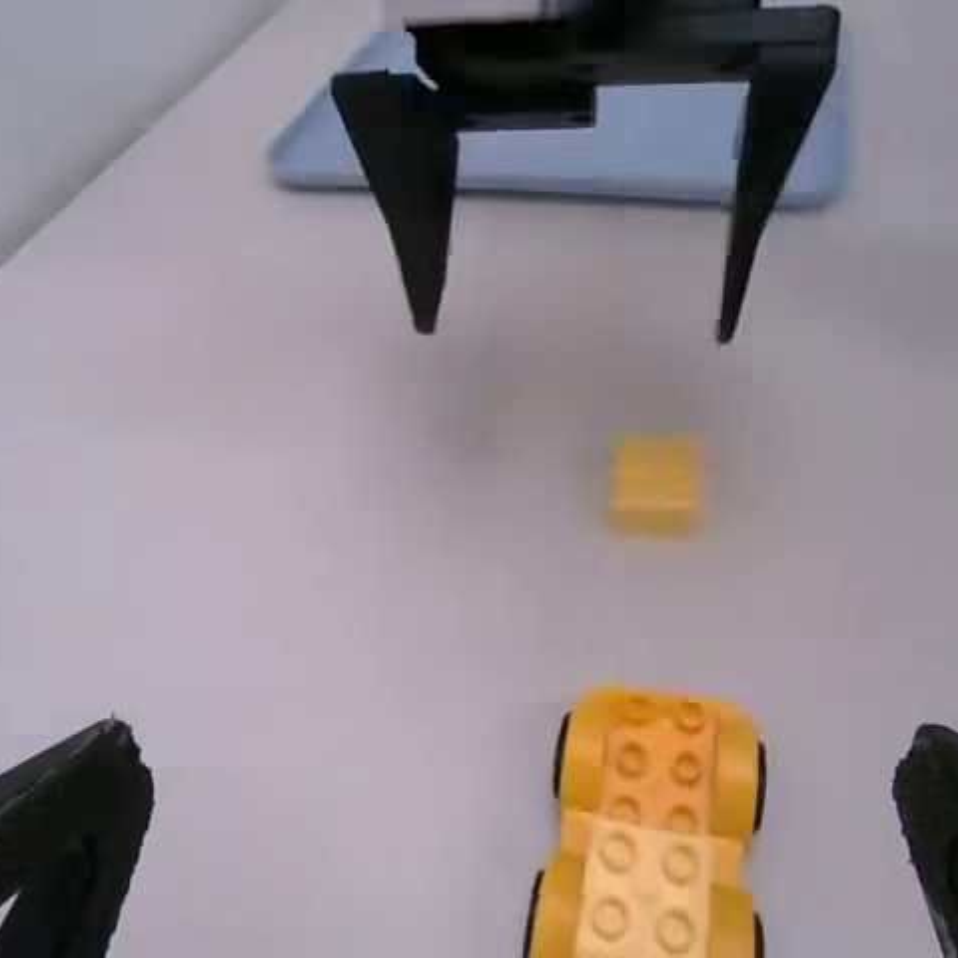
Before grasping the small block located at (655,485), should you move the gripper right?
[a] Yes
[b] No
a

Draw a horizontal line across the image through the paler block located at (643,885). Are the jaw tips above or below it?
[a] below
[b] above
b

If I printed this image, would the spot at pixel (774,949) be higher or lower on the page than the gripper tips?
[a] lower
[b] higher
a

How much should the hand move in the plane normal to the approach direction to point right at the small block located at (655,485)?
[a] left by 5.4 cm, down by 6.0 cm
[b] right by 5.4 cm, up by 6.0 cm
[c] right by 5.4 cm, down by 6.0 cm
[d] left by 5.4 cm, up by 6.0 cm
c

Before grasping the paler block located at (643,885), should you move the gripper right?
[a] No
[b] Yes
b

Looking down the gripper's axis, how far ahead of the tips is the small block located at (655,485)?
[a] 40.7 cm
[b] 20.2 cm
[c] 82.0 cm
b

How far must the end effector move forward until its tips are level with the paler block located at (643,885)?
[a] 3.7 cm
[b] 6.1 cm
b

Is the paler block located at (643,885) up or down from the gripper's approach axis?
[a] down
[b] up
a

